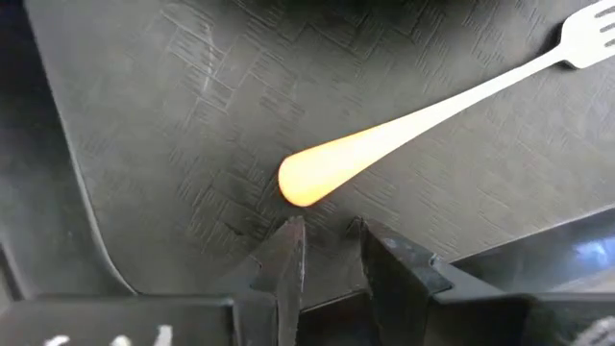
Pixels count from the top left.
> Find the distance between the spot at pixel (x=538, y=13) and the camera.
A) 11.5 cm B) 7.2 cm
A
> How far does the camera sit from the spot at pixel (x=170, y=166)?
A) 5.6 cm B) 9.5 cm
B
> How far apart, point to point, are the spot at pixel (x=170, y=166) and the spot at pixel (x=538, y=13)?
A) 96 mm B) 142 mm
B
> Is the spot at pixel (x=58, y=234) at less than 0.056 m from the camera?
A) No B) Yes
A
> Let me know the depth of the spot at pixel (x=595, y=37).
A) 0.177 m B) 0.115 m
B
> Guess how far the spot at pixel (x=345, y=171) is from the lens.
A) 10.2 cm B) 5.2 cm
A
